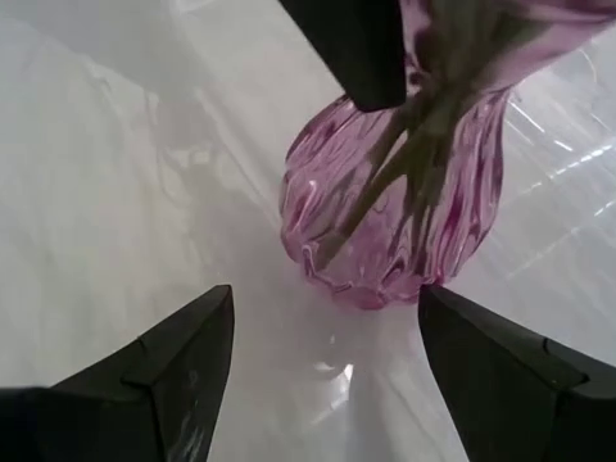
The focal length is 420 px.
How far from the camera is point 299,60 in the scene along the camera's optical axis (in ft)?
0.72

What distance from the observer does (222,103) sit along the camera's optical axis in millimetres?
199

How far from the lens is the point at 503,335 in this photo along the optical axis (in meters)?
0.08

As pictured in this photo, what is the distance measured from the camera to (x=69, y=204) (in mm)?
162

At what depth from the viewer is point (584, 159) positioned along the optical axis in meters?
0.20

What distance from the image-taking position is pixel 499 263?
0.17 metres

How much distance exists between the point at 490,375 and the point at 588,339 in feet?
0.36

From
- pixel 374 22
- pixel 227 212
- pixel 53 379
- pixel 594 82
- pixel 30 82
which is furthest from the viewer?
pixel 594 82

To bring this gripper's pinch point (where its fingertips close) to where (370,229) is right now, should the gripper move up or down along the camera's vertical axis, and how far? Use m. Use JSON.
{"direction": "up", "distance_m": 0.020}

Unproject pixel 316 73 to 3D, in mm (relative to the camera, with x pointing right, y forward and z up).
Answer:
(4, 217, 82)

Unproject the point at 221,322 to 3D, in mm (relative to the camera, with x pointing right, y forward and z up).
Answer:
(-19, 88, -20)

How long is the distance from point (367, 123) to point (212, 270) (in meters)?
0.09

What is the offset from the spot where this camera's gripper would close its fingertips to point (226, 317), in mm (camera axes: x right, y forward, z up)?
(-24, -18, 0)

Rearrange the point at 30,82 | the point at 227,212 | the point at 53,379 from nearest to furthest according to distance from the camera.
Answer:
the point at 53,379, the point at 227,212, the point at 30,82

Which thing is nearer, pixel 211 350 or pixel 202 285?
pixel 211 350

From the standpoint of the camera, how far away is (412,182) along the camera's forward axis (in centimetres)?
10.1

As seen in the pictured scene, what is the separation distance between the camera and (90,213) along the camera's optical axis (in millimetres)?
161

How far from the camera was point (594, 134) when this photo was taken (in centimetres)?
21.5

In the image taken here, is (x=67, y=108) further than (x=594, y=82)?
No

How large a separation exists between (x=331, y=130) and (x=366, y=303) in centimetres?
6.7

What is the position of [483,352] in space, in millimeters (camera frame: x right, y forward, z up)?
(32, 78, -22)

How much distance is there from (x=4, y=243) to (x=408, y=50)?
0.16 meters

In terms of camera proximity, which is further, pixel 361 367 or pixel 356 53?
pixel 361 367

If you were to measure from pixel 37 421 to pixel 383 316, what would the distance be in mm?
129

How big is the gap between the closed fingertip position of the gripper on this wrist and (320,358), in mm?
41

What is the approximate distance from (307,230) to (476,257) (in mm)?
86

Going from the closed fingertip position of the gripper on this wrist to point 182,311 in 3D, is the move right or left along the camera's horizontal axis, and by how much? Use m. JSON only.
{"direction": "left", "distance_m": 0.032}
